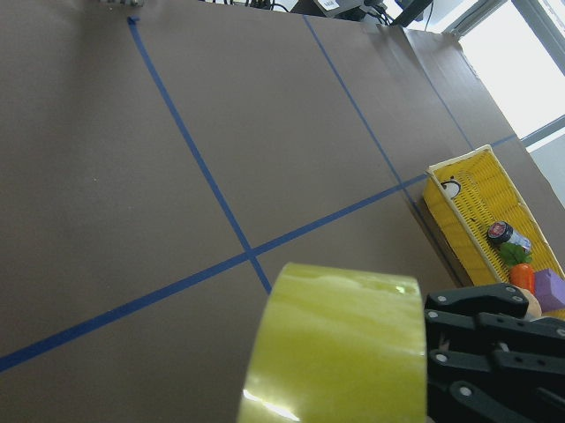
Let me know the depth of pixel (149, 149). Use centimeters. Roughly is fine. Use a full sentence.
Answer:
Pixel (149, 149) is at a depth of 48 centimeters.
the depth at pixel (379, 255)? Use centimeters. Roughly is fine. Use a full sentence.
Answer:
The depth of pixel (379, 255) is 64 centimeters.
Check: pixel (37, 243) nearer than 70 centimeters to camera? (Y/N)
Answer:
Y
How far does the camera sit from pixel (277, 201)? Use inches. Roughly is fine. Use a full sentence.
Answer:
The camera sees pixel (277, 201) at a depth of 22 inches.
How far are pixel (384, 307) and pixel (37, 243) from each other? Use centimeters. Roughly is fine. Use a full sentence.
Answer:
In the real scene, pixel (384, 307) and pixel (37, 243) are separated by 33 centimeters, point to point.
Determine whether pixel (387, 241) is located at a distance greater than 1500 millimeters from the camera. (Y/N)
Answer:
N
